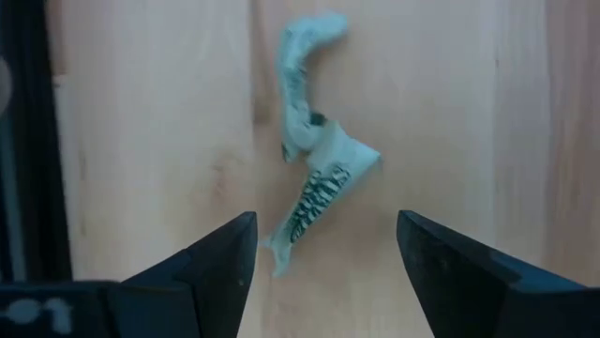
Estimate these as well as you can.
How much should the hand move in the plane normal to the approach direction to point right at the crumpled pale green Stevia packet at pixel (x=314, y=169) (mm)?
6 millimetres left, then 19 millimetres up.
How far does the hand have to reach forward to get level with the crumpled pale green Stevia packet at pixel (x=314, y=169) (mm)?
~6 millimetres.
